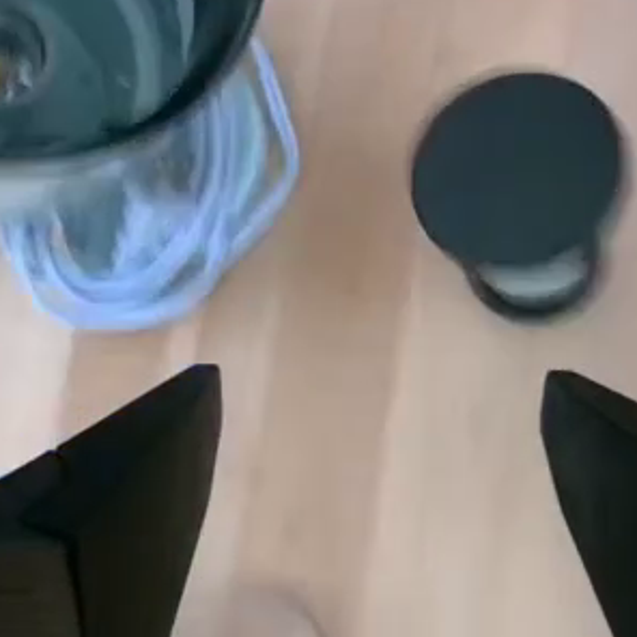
- For a 100 mm opening, is the black round disc at (519, 149) narrow enough?
- yes
- What's the depth to the black round disc at (519, 149)?
- approx. 151 mm
